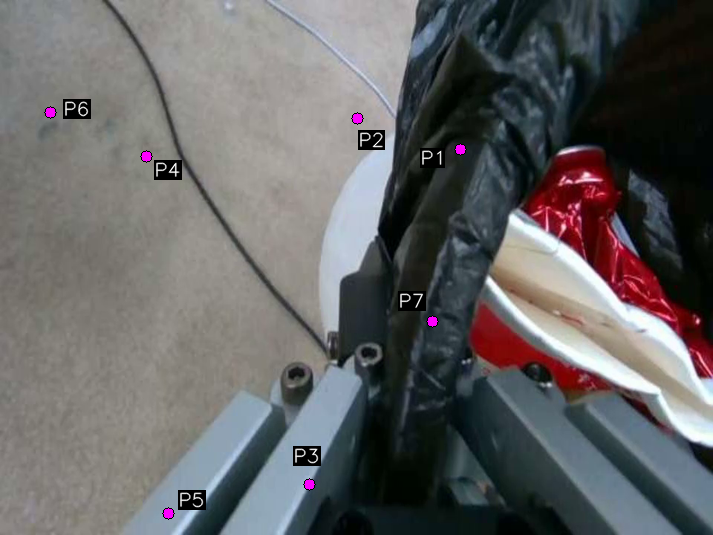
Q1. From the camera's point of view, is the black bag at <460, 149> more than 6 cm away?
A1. yep

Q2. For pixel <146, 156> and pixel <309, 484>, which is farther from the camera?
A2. pixel <146, 156>

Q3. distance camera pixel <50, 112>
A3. 47.9 cm

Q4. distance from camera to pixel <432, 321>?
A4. 7.6 cm

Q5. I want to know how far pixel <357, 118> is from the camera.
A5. 80.8 cm

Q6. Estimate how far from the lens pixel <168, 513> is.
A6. 6.0 cm

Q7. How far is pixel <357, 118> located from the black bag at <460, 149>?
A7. 76.8 cm

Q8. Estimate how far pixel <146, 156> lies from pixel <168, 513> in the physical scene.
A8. 56.3 cm

